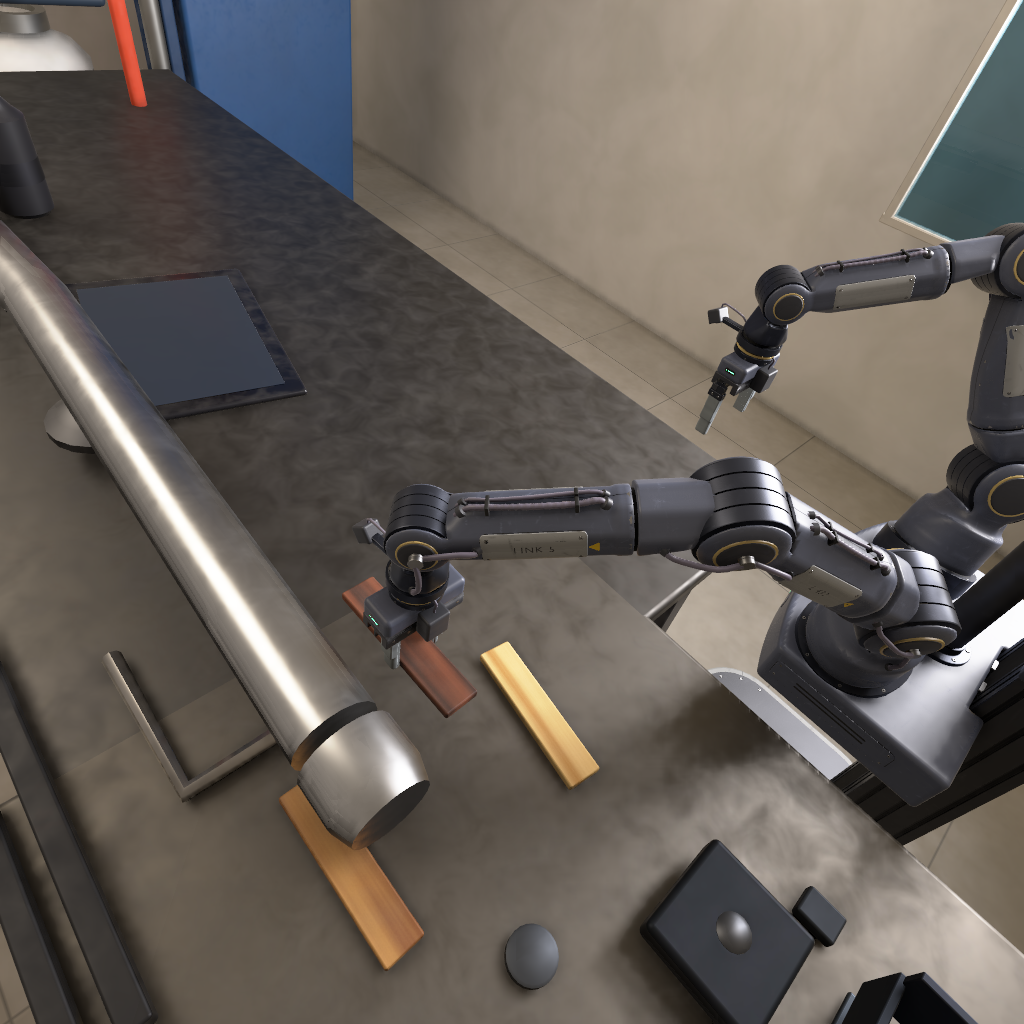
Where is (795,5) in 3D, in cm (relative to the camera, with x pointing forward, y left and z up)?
(228.7, -102.4, 183.0)

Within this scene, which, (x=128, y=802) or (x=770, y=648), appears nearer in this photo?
(x=128, y=802)

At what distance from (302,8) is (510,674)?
3.102m

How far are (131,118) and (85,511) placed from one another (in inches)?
71.98

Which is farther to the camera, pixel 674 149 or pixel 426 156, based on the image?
pixel 426 156

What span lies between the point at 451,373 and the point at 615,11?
2399 millimetres

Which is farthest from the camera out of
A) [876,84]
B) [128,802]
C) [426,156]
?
[426,156]

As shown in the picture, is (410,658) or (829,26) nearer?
(410,658)

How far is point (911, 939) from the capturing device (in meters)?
0.762

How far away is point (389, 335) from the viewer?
4.834 ft

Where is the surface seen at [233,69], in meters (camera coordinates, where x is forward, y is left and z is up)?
(2.660, 1.170, 1.859)

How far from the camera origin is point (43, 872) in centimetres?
66.7

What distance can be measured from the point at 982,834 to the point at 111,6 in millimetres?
3543

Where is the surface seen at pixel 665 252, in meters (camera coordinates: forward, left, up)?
(3.071, -0.745, 1.259)

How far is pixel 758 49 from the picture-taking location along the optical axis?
2430mm

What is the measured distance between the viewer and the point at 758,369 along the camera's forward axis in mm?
1001

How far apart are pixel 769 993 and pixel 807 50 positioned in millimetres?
2864

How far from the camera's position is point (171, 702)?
31.92 inches

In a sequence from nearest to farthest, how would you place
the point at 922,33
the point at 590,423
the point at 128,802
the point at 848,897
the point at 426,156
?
the point at 128,802
the point at 848,897
the point at 590,423
the point at 922,33
the point at 426,156

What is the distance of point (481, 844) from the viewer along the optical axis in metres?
0.756

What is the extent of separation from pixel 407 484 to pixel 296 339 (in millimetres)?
507

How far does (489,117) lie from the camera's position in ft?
11.581

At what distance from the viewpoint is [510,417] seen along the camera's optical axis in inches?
52.57
